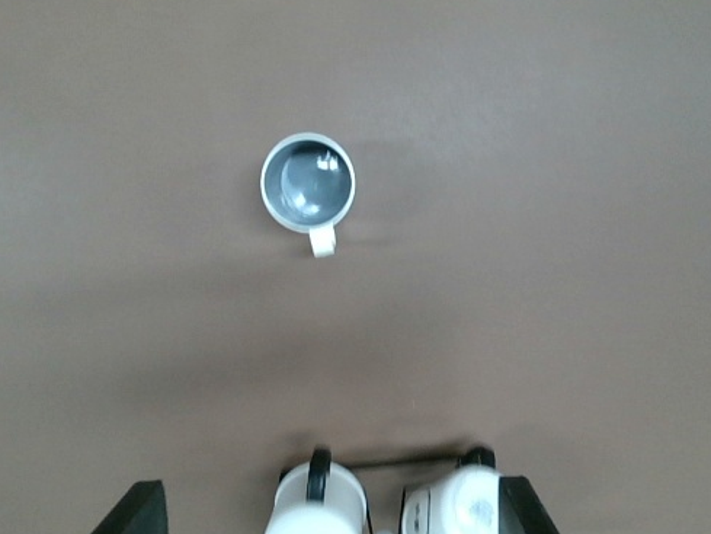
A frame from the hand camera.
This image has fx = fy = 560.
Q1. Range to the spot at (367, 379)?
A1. Close to 61.6 cm.

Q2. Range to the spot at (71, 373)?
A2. Close to 62.3 cm.

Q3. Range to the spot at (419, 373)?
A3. Close to 61.4 cm.

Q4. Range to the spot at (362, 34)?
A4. Close to 56.1 cm.

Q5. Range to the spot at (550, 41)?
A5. Close to 55.7 cm.

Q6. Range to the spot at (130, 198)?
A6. Close to 59.2 cm.

